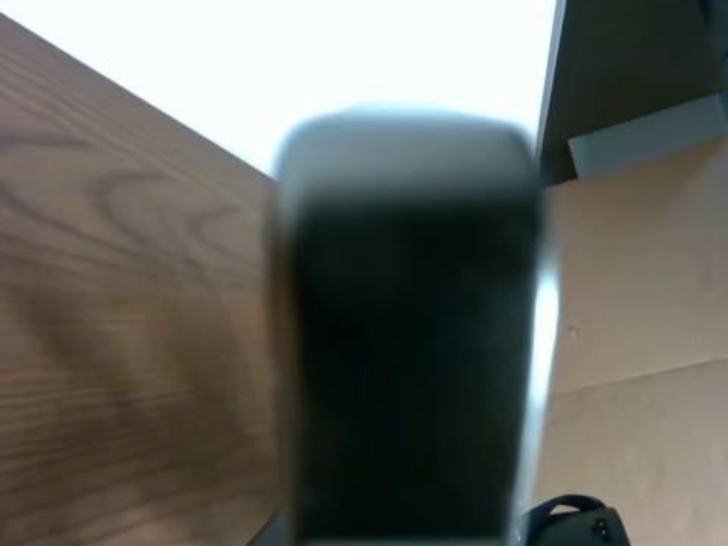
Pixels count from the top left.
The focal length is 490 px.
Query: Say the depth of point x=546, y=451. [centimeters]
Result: 94.9 centimeters
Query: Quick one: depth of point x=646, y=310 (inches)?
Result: 36.3 inches
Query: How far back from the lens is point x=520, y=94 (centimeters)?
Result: 57.5 centimeters
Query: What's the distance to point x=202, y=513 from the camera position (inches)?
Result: 14.3 inches
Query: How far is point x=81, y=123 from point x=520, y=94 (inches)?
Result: 18.0 inches
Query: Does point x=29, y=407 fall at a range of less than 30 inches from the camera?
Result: Yes
